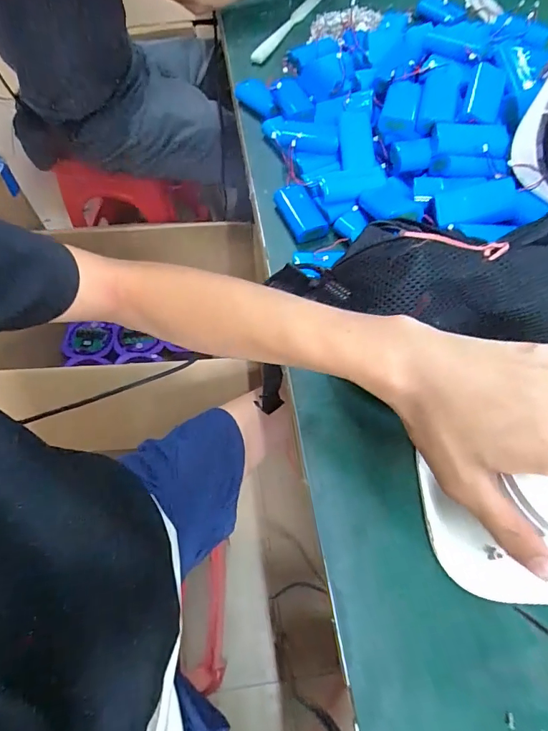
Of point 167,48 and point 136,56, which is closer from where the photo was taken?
point 136,56

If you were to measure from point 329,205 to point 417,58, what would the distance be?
0.209 m

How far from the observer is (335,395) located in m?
0.372

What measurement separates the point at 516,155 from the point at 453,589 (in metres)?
0.381

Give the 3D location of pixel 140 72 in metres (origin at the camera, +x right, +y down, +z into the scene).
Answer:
(-0.278, -0.605, 0.876)

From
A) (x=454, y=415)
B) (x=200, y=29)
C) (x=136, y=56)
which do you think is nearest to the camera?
(x=454, y=415)

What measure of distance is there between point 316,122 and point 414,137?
0.378 ft

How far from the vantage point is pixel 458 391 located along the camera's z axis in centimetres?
23.4

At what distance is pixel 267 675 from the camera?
0.853 metres

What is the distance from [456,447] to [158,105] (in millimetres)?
954

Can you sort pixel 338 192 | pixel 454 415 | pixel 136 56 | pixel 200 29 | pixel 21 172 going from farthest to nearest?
pixel 200 29, pixel 21 172, pixel 136 56, pixel 338 192, pixel 454 415

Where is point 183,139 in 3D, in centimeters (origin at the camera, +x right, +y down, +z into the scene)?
(-19.6, -48.4, 90.8)

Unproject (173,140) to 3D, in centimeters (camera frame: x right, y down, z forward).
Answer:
(-21.8, -48.4, 91.4)

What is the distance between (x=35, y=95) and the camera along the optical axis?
2.835ft

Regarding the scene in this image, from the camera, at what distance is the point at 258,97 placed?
546 mm

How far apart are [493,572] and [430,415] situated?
13.8 centimetres

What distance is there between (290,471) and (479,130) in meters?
0.717

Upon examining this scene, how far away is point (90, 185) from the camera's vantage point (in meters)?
1.012

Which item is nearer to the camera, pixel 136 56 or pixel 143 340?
pixel 136 56

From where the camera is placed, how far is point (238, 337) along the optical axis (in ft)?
0.996

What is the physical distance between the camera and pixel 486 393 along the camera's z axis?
233 mm

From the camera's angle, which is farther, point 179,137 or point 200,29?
point 200,29

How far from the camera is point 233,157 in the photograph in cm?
89.5
